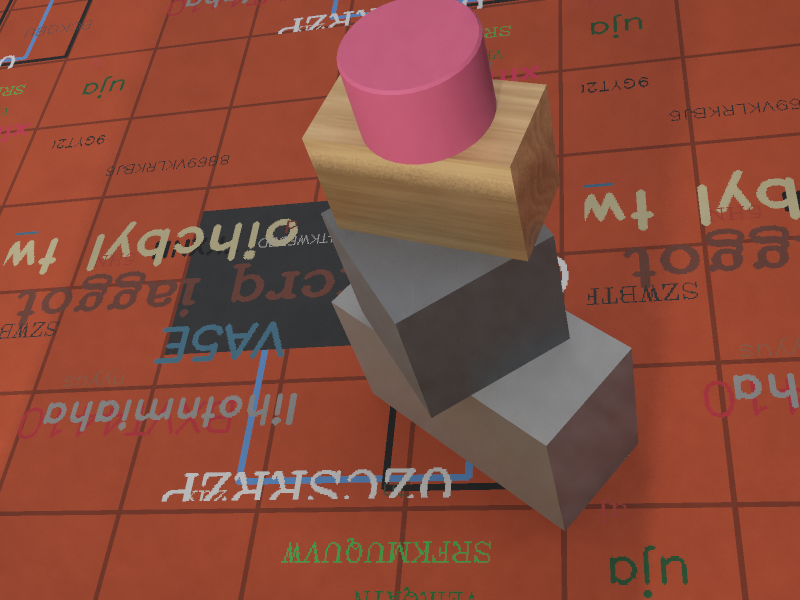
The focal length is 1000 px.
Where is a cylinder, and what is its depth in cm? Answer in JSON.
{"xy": [418, 79], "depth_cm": 20.8}
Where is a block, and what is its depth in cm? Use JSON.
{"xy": [450, 192], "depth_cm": 23.3}
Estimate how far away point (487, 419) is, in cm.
28.2
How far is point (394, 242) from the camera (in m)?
0.257
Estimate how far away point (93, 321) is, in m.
0.400
